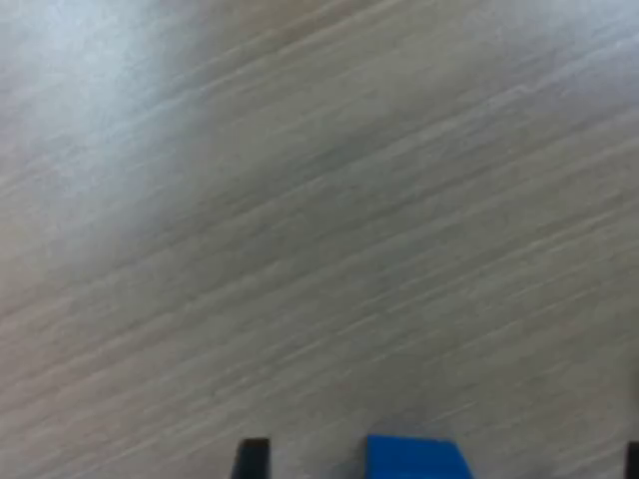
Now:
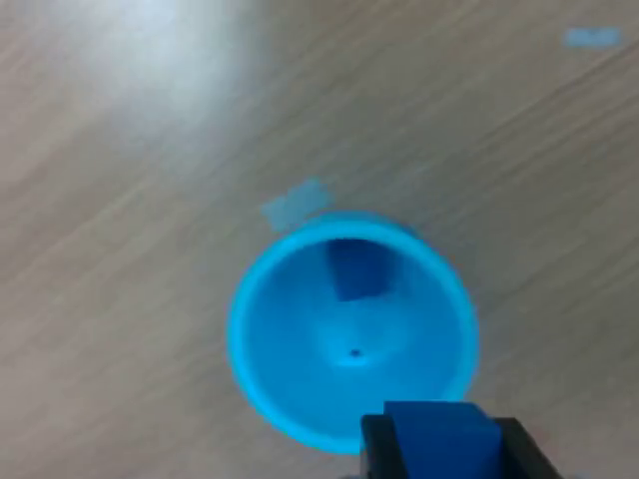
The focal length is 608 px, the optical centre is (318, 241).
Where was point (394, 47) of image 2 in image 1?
[93, 451]
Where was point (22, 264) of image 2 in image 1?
out of view
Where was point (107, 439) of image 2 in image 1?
out of view
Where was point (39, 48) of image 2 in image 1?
out of view
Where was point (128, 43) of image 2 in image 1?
out of view
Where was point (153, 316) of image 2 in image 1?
out of view
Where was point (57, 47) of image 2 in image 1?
out of view
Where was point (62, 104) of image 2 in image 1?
out of view
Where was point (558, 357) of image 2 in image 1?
out of view
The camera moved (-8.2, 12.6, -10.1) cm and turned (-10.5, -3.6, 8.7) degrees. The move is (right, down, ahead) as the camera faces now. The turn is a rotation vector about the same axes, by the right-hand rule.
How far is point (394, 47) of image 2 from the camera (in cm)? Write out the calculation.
Same point in image 1: (93, 451)
Lens distortion: small
Without the rotation = (93, 451) rotated by (10.5, 3.6, -8.7) degrees = (169, 356)
Disparity in y = 356 - 47 = 309 px
Pixels from centre = 356 - 241 = 115 px
Depth = (focal length * move down - pixels from centre * move ahead) / disparity = (608 * 12.6 - 115 * (-10.1)) / 309 = (7660.8 - (-1161.5)) / 309 = 8822.3 / 309 = 28.6 cm
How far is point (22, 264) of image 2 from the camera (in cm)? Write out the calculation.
Same point in image 1: out of view, so can't triangulate
Estimated depth: about 32.5 cm
